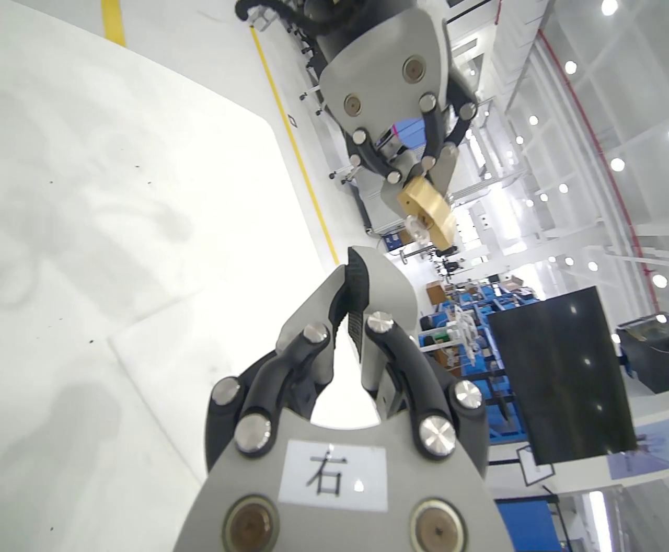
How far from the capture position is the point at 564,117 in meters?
4.14

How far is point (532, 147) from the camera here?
557.4cm

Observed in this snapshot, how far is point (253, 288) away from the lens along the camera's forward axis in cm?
42.1

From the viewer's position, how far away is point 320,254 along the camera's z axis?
7.219ft

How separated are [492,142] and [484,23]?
3536mm

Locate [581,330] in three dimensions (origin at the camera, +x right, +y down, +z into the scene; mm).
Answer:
(1681, 480, 1708)

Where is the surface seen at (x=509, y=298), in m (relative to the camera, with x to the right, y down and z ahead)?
(2.935, 0.617, 4.393)

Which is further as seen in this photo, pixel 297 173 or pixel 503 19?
pixel 503 19

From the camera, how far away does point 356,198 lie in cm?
360.0

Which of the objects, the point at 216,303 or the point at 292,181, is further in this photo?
the point at 292,181

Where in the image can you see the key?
(416, 228)

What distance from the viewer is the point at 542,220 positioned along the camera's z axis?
5.64 m

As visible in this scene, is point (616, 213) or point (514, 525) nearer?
point (514, 525)

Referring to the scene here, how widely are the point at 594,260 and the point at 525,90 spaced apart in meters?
3.82

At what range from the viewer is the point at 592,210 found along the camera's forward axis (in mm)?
4510

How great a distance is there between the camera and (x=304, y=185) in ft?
7.82

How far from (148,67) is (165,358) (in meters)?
0.45

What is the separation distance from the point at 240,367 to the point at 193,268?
155mm
